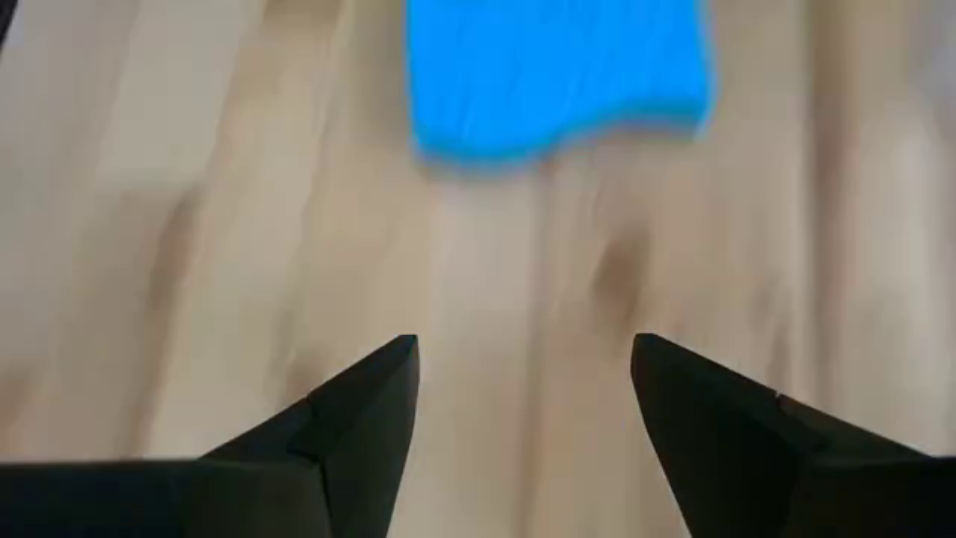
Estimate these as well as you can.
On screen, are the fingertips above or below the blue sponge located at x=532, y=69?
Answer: below
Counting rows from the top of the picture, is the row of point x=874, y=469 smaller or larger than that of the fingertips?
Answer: larger
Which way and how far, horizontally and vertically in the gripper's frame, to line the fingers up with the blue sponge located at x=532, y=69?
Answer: 0.5 cm right, 6.2 cm up
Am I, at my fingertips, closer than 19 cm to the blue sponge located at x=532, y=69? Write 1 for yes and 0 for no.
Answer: 1
